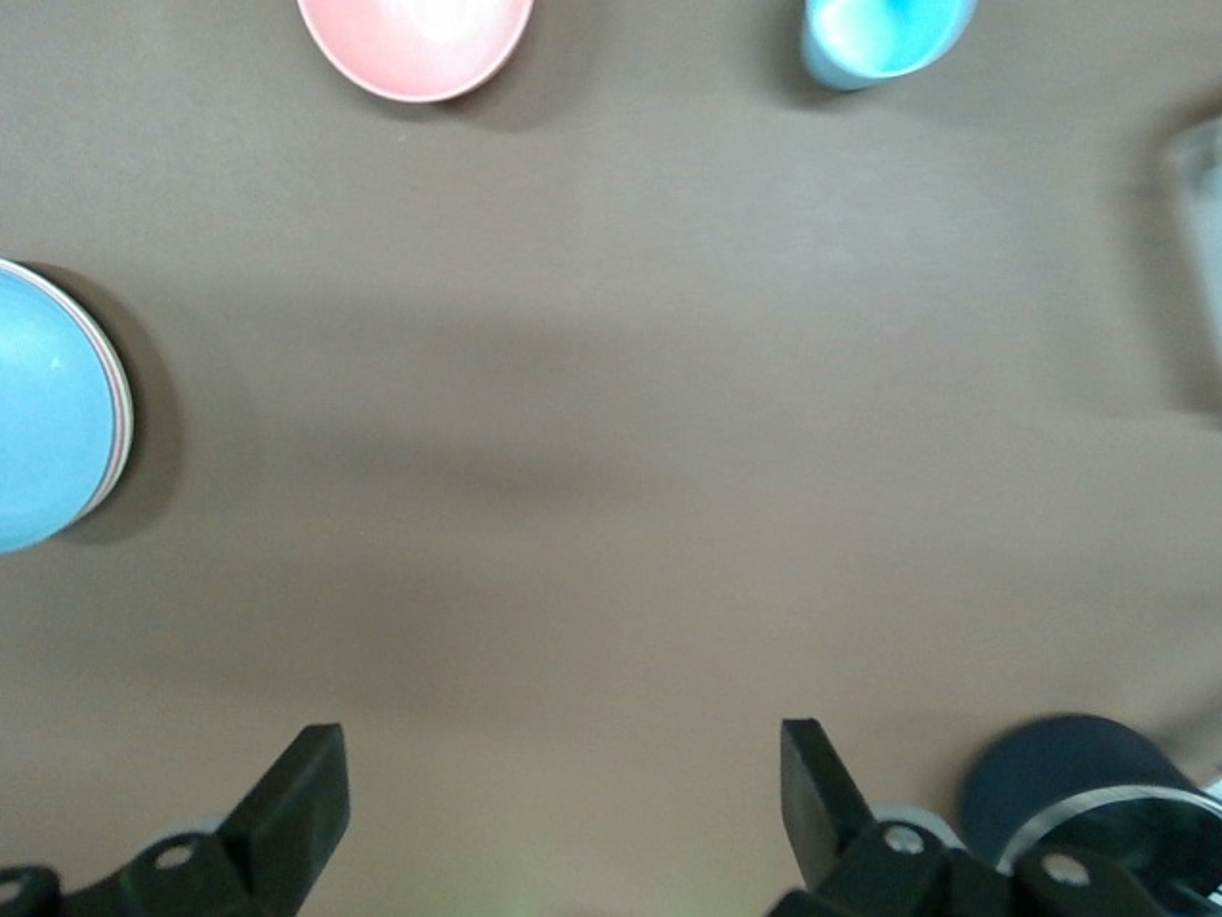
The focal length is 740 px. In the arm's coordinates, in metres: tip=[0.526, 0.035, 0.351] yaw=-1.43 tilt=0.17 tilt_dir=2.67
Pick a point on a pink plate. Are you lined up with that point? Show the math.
Pink plate: pixel (405, 48)
Spot straight below the gripper: (646, 416)
Gap right in the picture ≈ -0.146 m
Gap up in the picture ≈ 0.231 m
Picture right, in the arm's axes = (cos(yaw), sin(yaw)) = (cos(-1.43), sin(-1.43)) = (0.140, -0.990)
Picture up, in the arm's axes = (-sin(yaw), cos(yaw)) = (0.990, 0.140)
Move = gap right × picture right + gap up × picture up = -0.146 × (0.140, -0.990) + 0.231 × (0.990, 0.140) = (0.208, 0.177) m
Target = tip + move = (0.526, 0.035) + (0.208, 0.177) = (0.734, 0.212) m
Length of the move = √(0.208² + 0.177²) = 0.273 m
Lined up (within 0.02 m)? 0.273 ≥ 0.02, so no
